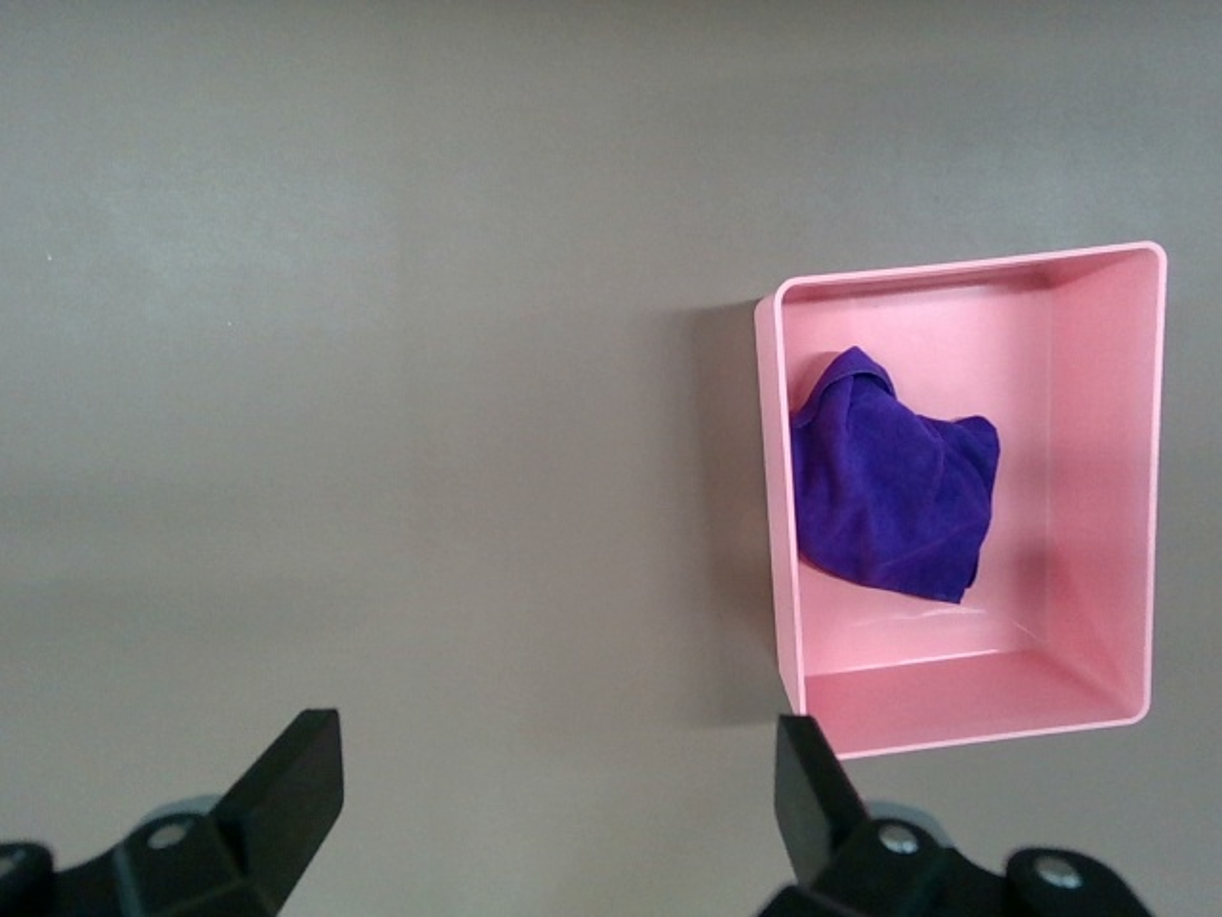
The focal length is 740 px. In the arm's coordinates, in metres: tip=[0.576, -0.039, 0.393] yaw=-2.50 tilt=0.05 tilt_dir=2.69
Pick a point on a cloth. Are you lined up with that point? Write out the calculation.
Cloth: at (896, 495)
Where the gripper would land: (584, 457)
Gap right in the image ≈ 0.226 m
Gap up in the image ≈ -0.027 m
Image right, in the arm's axes = (cos(yaw), sin(yaw)) = (cos(-2.50), sin(-2.50)) = (-0.801, -0.598)
Image up, in the arm's axes = (-sin(yaw), cos(yaw)) = (0.598, -0.801)
Move = gap right × image right + gap up × image up = 0.226 × (-0.801, -0.598) + (-0.027) × (0.598, -0.801) = (-0.197, -0.114) m
Target = tip + move = (0.576, -0.039) + (-0.197, -0.114) = (0.379, -0.153) m
Distance to move = √((-0.197)² + (-0.114)²) = 0.228 m
Lined up (within 0.02 m)? 0.228 ≥ 0.02, so no
